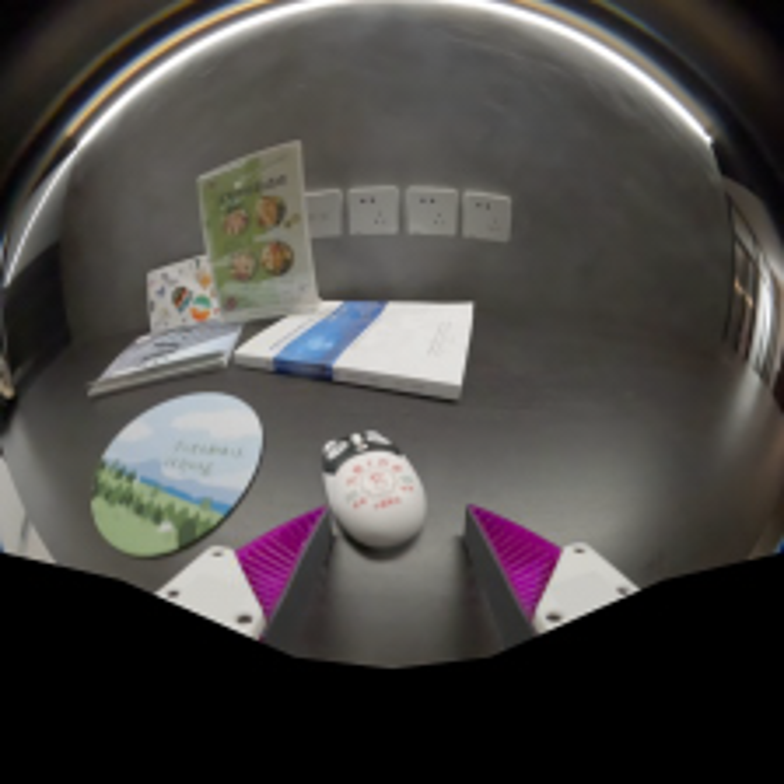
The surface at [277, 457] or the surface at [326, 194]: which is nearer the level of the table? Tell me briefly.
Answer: Of the surface at [277, 457] and the surface at [326, 194], the surface at [277, 457] is lower.
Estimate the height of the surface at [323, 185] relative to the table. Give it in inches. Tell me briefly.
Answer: The surface at [323, 185] is 10.1 inches above the table.
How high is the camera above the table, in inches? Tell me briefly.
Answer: The camera is 7.2 inches above the table.
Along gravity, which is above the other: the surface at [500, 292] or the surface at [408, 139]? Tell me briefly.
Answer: Of the surface at [500, 292] and the surface at [408, 139], the surface at [408, 139] is higher.
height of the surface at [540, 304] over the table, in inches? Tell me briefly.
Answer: Measured up from the table, the surface at [540, 304] is at 1.2 inches.
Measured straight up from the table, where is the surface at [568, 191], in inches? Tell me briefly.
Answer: Measured up from the table, the surface at [568, 191] is at 11.1 inches.
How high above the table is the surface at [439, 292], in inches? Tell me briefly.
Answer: The surface at [439, 292] is 1.6 inches above the table.
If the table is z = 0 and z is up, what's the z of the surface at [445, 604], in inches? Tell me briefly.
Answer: Measured up from the table, the surface at [445, 604] is at 0.0 inches.
